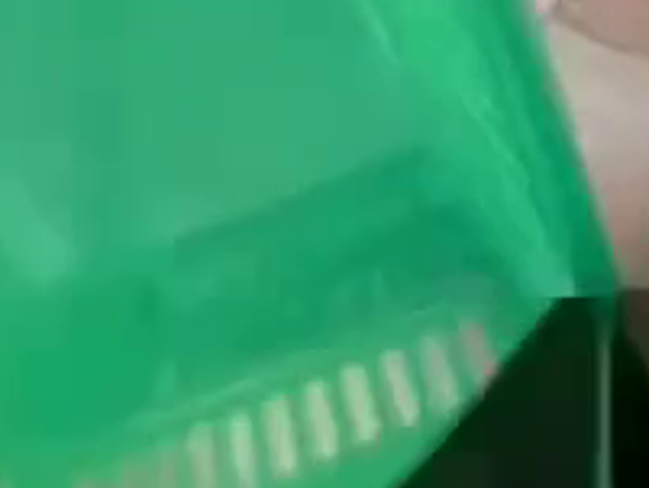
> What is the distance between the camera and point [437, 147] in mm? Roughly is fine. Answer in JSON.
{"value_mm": 164}
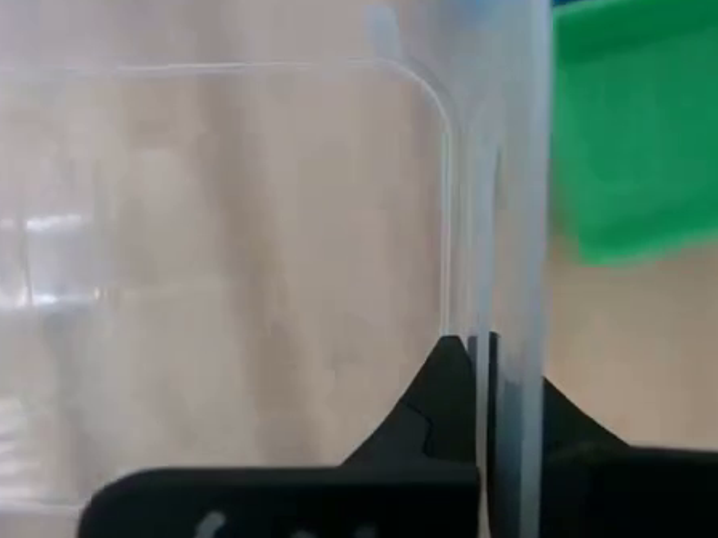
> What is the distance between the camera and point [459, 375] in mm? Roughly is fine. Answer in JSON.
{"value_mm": 85}
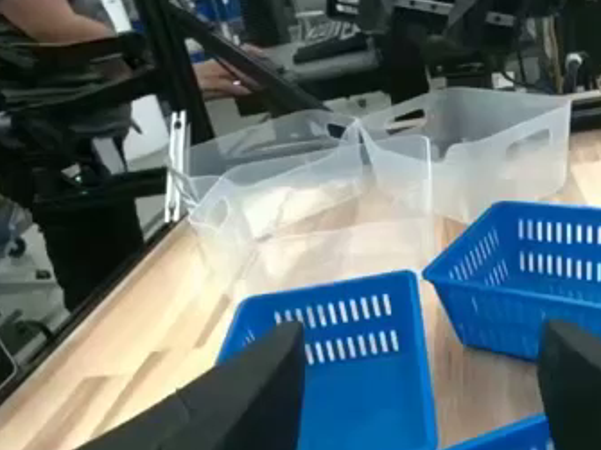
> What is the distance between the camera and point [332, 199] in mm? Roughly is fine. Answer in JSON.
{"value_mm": 657}
